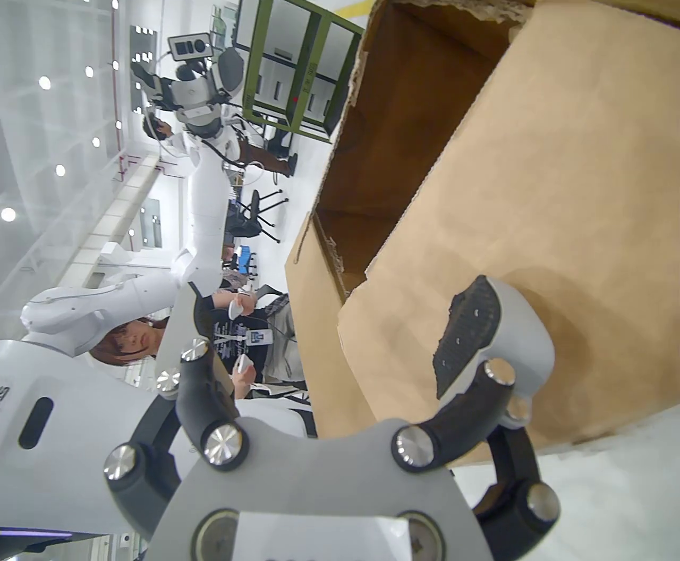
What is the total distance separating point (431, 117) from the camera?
288 millimetres

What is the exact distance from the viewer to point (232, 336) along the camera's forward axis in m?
1.019

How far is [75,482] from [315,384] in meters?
0.351

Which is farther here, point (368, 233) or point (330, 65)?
point (330, 65)

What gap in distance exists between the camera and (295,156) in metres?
2.977

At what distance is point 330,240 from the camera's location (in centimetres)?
31.3

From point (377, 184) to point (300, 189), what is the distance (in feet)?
8.323

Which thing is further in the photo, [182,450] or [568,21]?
[182,450]

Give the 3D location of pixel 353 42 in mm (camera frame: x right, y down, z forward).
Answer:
(148, -1435, 1519)

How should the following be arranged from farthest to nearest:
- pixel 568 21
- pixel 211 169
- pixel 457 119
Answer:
pixel 211 169 > pixel 457 119 > pixel 568 21

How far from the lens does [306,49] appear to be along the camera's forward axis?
4.720 ft

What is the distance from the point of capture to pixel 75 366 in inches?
15.33

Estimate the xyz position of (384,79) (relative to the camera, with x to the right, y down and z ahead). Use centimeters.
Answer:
(5.5, -19.3, 24.7)

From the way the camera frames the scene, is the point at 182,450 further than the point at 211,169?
No

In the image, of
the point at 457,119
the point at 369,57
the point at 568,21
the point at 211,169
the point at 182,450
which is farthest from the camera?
the point at 211,169

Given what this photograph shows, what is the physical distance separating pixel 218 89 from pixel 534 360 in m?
0.466

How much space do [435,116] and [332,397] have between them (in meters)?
0.334

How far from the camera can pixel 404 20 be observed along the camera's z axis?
213 mm

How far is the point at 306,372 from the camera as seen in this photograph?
12.30 inches

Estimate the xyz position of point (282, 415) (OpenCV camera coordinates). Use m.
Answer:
(-0.105, 0.320, 0.549)

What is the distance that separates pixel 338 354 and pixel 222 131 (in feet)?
1.479

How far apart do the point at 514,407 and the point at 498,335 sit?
0.021 meters

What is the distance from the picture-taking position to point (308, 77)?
56.50 inches
